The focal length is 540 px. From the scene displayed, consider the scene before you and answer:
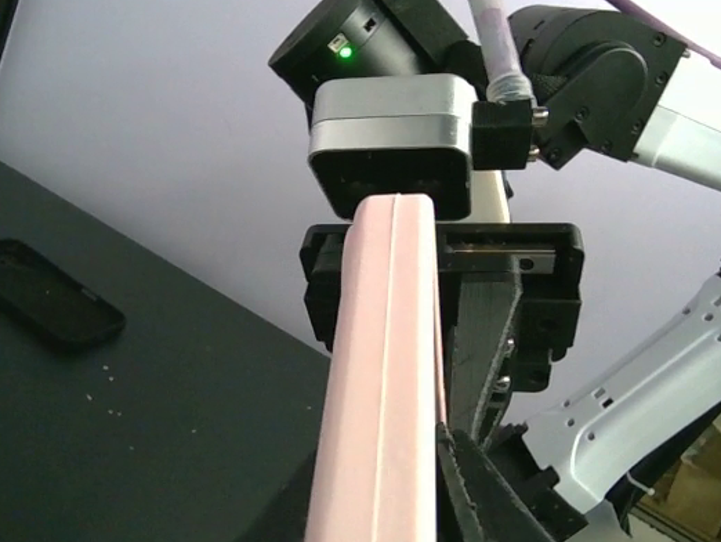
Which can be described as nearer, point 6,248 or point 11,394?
point 11,394

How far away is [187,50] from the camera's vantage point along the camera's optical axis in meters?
0.683

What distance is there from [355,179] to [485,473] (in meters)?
0.102

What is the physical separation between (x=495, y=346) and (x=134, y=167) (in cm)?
68.9

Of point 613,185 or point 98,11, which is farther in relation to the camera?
point 98,11

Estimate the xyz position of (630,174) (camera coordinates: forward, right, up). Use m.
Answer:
(0.618, 0.317, 0.113)

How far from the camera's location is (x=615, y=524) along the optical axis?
683mm

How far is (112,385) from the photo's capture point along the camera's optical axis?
46.6 cm

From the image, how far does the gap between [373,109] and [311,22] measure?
96 millimetres

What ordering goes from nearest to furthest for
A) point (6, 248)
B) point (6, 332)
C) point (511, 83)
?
point (511, 83) → point (6, 332) → point (6, 248)

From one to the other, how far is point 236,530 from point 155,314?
25.9cm

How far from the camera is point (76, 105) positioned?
73.1cm

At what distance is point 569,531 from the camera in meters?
0.392

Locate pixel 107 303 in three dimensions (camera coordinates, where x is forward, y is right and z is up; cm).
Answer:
(53.6, -24.4, -3.1)

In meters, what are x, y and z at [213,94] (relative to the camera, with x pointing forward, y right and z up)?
(0.692, -0.184, 0.222)

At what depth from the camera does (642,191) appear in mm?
621

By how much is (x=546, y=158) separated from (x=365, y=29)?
96 millimetres

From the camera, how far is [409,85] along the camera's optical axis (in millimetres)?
143

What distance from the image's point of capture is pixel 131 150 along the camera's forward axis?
73.3 cm

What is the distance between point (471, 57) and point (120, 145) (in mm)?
629

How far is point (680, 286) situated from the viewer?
64.2 centimetres

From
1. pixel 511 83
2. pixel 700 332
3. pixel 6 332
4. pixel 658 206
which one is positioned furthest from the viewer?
pixel 658 206
